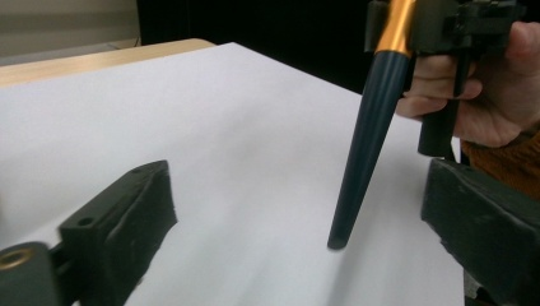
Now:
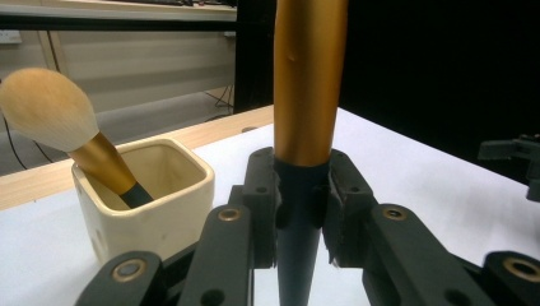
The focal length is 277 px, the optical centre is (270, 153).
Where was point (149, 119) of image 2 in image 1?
hidden
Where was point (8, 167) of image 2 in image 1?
out of view
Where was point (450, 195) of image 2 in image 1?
[340, 126]
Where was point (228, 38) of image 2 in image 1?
out of view
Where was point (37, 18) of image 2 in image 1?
out of view
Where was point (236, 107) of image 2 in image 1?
hidden
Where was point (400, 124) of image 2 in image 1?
[315, 72]
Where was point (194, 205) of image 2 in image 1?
out of view
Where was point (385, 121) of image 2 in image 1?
[301, 70]
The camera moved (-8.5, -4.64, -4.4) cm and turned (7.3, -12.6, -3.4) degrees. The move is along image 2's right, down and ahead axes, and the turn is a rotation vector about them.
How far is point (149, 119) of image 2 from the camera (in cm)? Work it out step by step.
In image 1: hidden, so can't triangulate
Depth ≈ 166.3 cm
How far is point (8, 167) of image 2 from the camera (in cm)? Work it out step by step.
In image 1: out of view, so can't triangulate
Depth ≈ 121.7 cm
